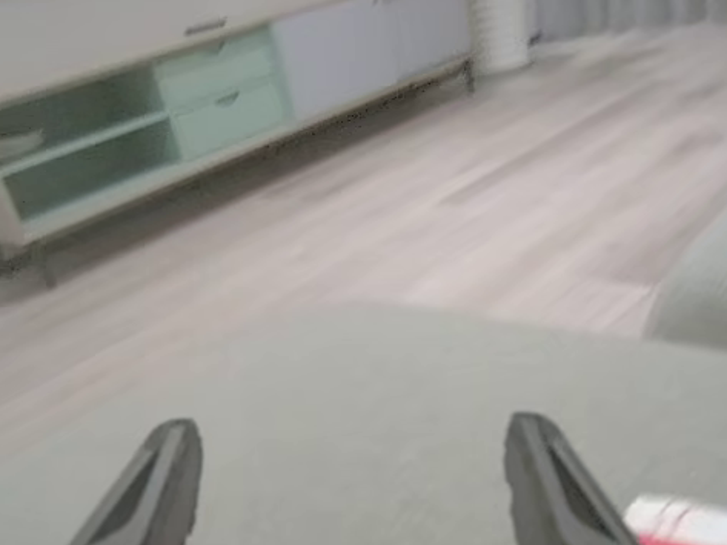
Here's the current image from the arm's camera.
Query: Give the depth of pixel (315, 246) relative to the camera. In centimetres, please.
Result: approximately 189.4 centimetres
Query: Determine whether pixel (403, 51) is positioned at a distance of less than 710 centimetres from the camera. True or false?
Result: true
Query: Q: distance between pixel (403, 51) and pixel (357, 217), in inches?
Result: approximately 44.5 inches
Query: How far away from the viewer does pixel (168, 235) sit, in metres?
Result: approximately 2.284 metres
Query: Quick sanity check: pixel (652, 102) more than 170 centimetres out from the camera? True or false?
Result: true
